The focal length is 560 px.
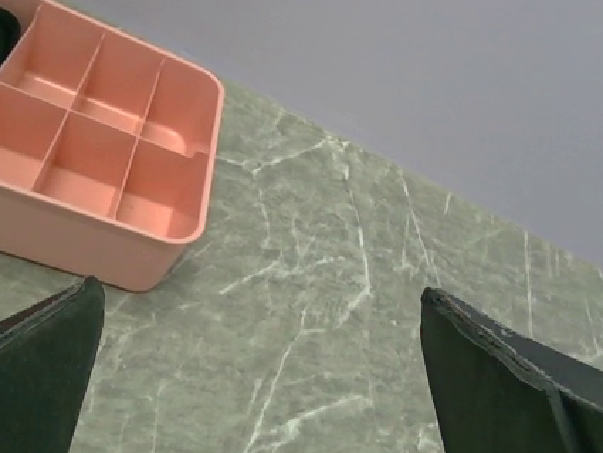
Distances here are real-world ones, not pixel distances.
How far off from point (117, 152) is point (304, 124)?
32.8 centimetres

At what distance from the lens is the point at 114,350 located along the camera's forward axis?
1.345 feet

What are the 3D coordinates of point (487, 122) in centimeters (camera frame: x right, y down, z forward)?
(25.2, -14.1, 76.2)

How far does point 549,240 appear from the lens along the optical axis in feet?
2.947

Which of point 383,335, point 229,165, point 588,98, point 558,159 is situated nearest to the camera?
point 383,335

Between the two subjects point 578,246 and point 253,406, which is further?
point 578,246

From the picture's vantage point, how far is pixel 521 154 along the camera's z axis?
31.24 inches

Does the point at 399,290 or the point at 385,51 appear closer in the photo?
the point at 399,290

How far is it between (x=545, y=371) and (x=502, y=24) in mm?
670

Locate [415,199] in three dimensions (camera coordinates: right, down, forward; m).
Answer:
(0.155, -0.037, 0.768)

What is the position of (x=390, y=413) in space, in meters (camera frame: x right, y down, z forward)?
(0.081, 0.170, 0.506)

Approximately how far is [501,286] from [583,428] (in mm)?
709

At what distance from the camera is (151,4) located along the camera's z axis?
0.673 meters

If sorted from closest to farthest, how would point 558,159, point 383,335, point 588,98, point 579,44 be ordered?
1. point 383,335
2. point 579,44
3. point 588,98
4. point 558,159

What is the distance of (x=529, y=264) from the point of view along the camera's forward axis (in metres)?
0.818

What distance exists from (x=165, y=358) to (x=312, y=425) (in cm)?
13.3

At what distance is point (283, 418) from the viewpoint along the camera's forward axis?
44.7cm

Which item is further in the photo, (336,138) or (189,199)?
(336,138)

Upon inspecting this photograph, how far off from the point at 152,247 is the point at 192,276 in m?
0.098

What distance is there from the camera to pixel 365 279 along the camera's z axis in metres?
0.608

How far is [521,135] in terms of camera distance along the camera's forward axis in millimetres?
772

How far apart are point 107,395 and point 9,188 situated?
157mm

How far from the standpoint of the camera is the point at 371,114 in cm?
76.0
